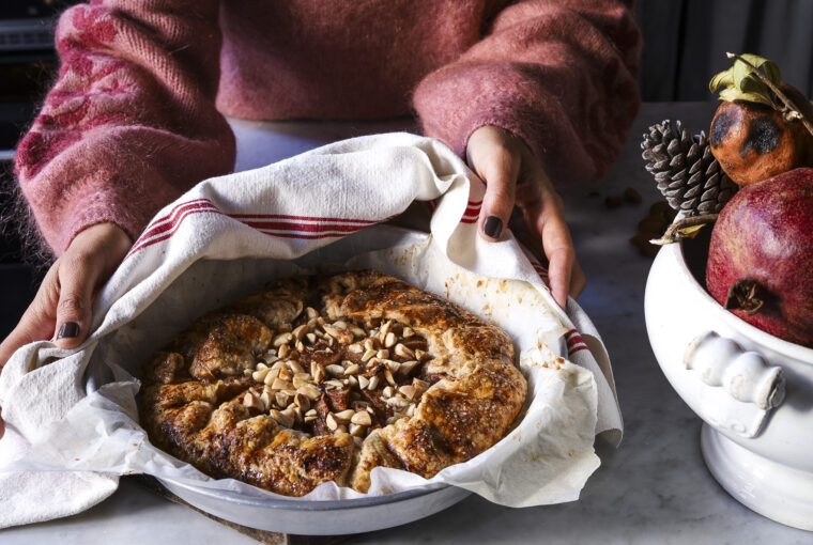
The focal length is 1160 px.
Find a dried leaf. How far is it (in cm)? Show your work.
Pixel: (744, 96)
Edges: (720, 92), (772, 103)
Apparent size = √((772 - 720)² + (103 - 92)²) = 53 px
Physical size ≈ 3.5 cm
Distance = focal length × physical size / apparent size = 1160 × 3.5 / 53 = 76.6 cm
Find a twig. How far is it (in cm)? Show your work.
Pixel: (683, 226)
Edges: (649, 243), (718, 214)
Apparent size = √((718 - 649)² + (243 - 214)²) = 75 px
Physical size ≈ 5.1 cm
Distance = focal length × physical size / apparent size = 1160 × 5.1 / 75 = 78.9 cm
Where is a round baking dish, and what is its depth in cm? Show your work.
Pixel: (321, 510)
Edges: (158, 480), (464, 497)
Apparent size = √((464 - 158)² + (497 - 480)²) = 306 px
Physical size ≈ 19.5 cm
Distance = focal length × physical size / apparent size = 1160 × 19.5 / 306 = 73.9 cm
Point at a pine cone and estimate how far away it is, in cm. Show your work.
Pixel: (686, 169)
Edges: (650, 127), (720, 209)
Apparent size = √((720 - 650)² + (209 - 127)²) = 108 px
Physical size ≈ 7.5 cm
Distance = focal length × physical size / apparent size = 1160 × 7.5 / 108 = 80.6 cm
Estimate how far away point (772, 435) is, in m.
0.737
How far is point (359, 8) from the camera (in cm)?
126.8
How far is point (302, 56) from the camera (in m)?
1.316
